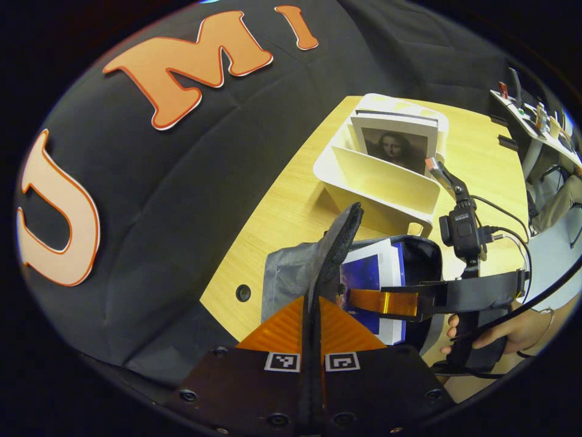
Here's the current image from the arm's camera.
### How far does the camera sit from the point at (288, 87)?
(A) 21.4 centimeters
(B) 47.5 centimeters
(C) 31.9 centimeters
B

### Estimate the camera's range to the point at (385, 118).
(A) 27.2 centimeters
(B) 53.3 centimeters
A

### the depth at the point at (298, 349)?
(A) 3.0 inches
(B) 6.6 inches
A

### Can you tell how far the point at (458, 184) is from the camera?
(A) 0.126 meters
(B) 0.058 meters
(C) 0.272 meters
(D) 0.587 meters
A

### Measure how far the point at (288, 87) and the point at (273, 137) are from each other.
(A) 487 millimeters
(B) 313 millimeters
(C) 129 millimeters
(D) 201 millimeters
D

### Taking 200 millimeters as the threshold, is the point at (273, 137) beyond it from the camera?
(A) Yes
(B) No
A

